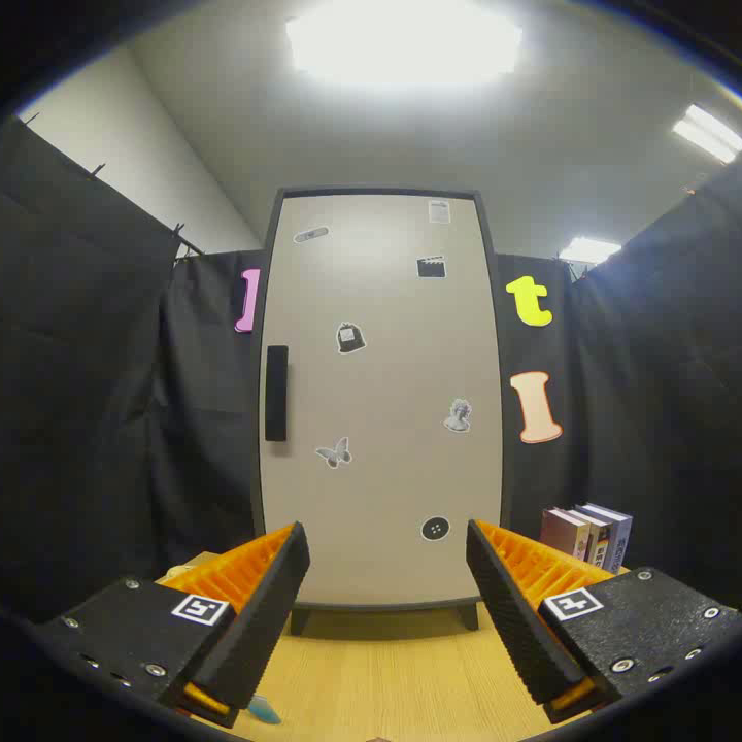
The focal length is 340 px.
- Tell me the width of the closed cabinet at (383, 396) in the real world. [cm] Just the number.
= 32.6
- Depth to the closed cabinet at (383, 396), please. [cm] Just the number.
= 44.3
